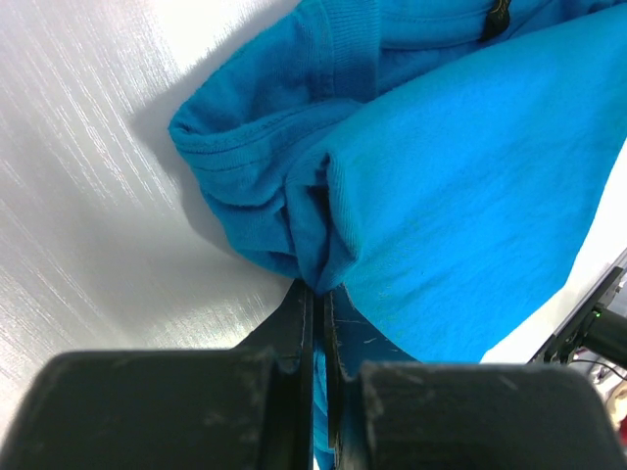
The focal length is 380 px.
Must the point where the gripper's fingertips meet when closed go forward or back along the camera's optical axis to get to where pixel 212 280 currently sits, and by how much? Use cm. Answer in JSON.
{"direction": "back", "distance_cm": 2.5}

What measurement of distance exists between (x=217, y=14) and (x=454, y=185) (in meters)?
0.116

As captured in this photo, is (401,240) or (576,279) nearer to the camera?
(401,240)

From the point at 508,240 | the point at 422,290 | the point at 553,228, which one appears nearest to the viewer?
the point at 422,290

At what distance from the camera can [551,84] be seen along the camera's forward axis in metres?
0.172

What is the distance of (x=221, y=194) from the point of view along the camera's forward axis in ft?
0.350

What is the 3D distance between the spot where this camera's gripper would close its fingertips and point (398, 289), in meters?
0.041

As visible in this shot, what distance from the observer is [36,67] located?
3.02 inches

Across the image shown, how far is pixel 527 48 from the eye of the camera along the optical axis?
15.0 cm

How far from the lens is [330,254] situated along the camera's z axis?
12.4cm

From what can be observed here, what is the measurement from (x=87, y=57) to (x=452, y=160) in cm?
12.6

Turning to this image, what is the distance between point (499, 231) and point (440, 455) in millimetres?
202

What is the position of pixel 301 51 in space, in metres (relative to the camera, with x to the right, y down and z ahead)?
(-0.005, -0.053, 0.109)

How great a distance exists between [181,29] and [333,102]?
4.8 cm

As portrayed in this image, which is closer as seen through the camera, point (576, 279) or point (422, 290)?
point (422, 290)

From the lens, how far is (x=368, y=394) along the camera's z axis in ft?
0.106

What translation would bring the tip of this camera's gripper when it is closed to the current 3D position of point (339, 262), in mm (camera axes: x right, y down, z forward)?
(6, -10, -26)

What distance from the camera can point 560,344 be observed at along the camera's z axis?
48.7cm

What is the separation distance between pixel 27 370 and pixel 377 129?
0.117m

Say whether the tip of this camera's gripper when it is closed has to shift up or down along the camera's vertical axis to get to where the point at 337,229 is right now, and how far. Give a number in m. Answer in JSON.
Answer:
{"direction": "up", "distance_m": 0.021}

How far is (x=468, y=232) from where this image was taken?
18.9cm

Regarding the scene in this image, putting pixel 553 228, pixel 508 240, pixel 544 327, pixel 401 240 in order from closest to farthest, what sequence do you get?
pixel 401 240, pixel 508 240, pixel 553 228, pixel 544 327

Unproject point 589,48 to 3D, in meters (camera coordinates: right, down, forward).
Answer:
(0.127, -0.088, 0.177)

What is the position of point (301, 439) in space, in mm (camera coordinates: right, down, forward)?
(-3, 35, 65)

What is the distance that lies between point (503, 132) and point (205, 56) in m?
0.132

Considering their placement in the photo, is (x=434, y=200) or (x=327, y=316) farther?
(x=434, y=200)

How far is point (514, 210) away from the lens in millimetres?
211
